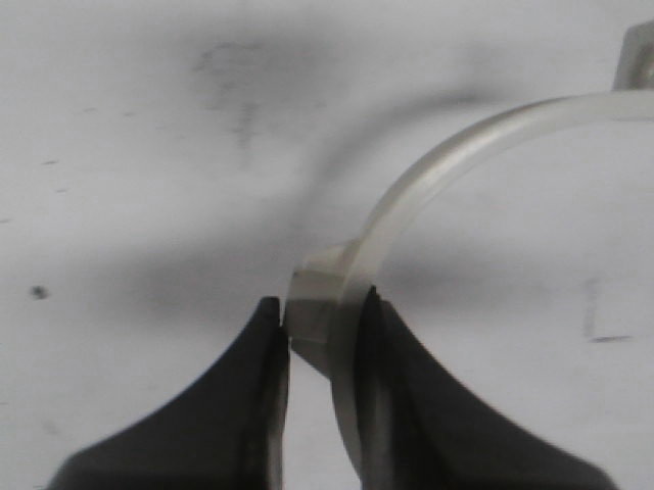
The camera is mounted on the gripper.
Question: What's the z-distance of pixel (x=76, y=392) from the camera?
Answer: Roughly 18.0 centimeters.

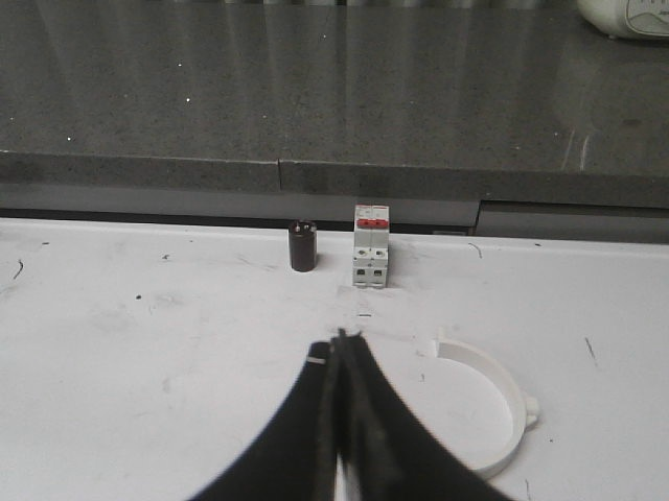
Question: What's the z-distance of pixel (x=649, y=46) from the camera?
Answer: Roughly 84.7 centimeters.

